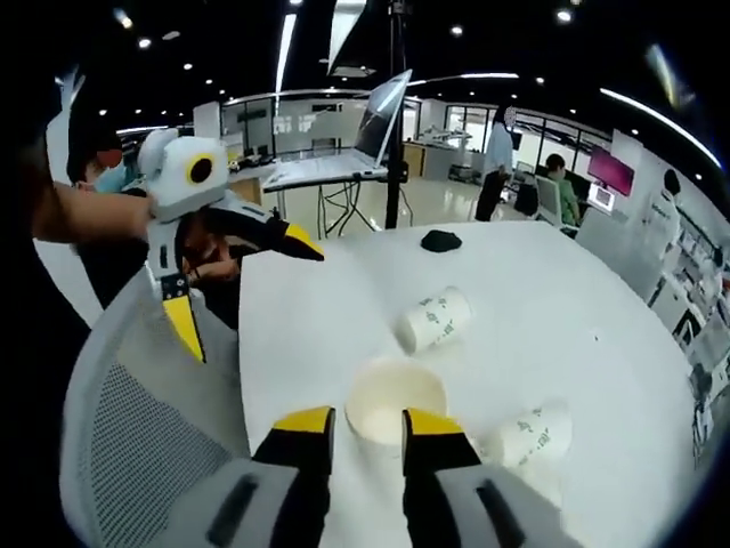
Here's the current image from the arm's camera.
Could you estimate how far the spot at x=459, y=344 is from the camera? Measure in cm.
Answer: The spot at x=459, y=344 has a depth from the camera of 31.9 cm.
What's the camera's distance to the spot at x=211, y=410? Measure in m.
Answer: The distance from the camera to the spot at x=211, y=410 is 0.203 m.
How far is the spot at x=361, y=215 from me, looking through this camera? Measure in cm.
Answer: The camera is separated from the spot at x=361, y=215 by 249.0 cm.
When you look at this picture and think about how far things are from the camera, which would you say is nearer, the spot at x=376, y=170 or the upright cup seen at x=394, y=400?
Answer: Between the spot at x=376, y=170 and the upright cup seen at x=394, y=400, the one closer to the camera is the upright cup seen at x=394, y=400.
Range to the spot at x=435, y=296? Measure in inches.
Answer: From the lens, the spot at x=435, y=296 is about 12.1 in away.
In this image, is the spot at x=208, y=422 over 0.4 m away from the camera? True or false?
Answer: false
